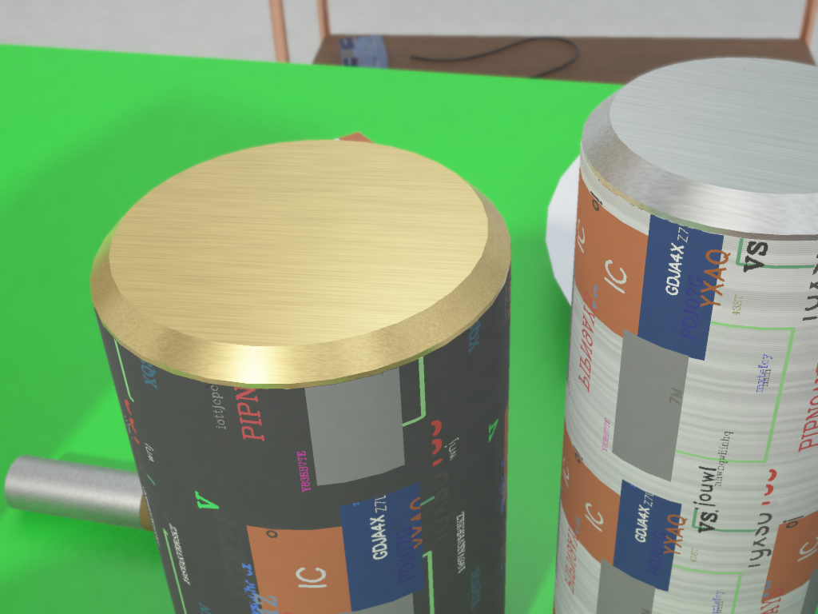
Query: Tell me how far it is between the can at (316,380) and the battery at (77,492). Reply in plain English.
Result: My estimate is 5.4 inches.
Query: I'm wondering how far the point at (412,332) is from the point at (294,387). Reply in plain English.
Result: My estimate is 0.8 inches.
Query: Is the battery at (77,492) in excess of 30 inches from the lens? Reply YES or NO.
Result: NO.
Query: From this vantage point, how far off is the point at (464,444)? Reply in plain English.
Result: Its depth is about 7.4 inches.
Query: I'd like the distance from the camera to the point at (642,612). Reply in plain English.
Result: 7.9 inches or so.
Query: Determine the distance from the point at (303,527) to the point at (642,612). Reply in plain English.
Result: Somewhere around 2.6 inches.
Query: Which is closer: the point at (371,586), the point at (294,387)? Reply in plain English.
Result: Should be the point at (294,387).
